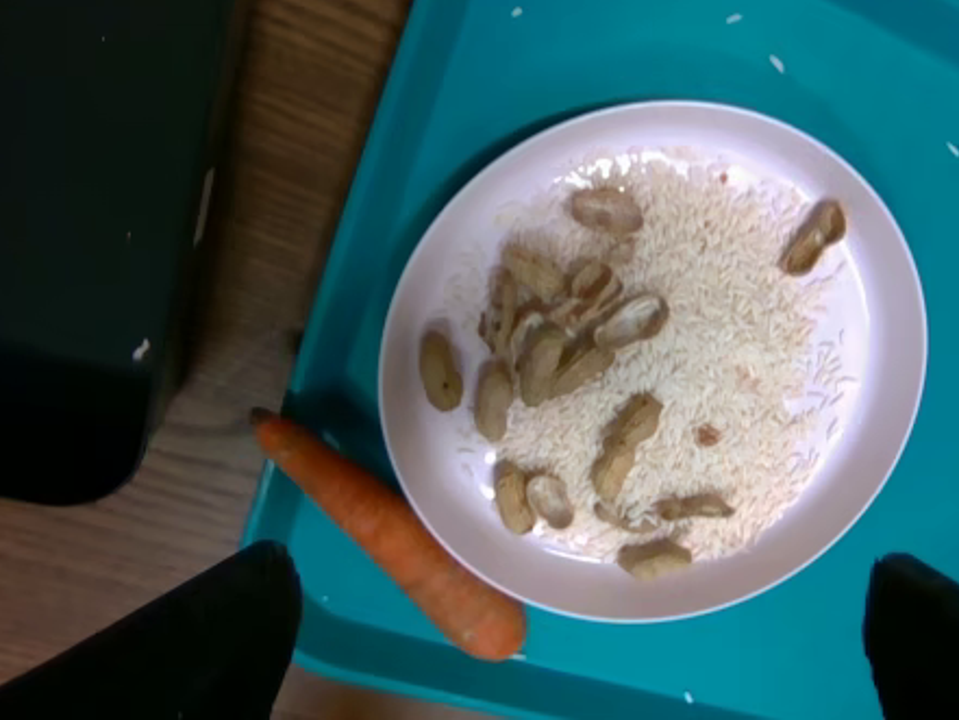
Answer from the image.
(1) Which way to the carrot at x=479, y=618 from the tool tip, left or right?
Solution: The carrot lies to the gripper's left.
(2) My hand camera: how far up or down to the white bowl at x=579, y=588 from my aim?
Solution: On the wrist cam picture, the white bowl is away from where the fingers aim, vertically, by 13.0 centimeters down.
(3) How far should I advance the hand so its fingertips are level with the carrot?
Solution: The approach depth from the fingertips to the carrot is about 10.6 centimeters.
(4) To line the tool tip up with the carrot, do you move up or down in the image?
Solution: In the camera picture, the vertical way to aim at the carrot is down.
